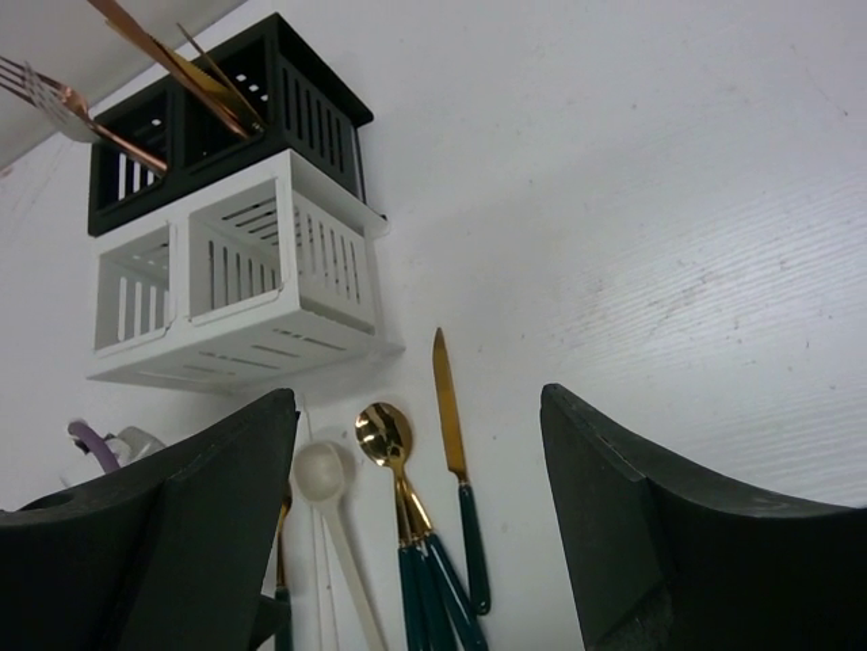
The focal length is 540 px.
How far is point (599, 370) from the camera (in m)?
0.35
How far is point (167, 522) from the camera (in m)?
0.08
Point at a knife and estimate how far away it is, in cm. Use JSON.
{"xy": [477, 570], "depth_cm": 35.4}
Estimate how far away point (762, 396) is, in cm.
31.1
